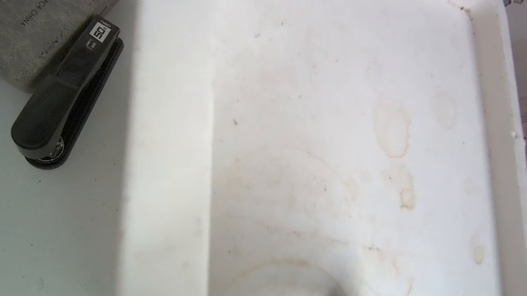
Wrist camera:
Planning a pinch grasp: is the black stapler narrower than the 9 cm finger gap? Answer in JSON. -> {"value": true}
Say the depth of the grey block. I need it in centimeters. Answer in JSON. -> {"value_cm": 24.8}
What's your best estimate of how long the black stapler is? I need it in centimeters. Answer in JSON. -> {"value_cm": 14.8}
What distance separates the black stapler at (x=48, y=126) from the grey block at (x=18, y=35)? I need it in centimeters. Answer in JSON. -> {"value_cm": 9.3}
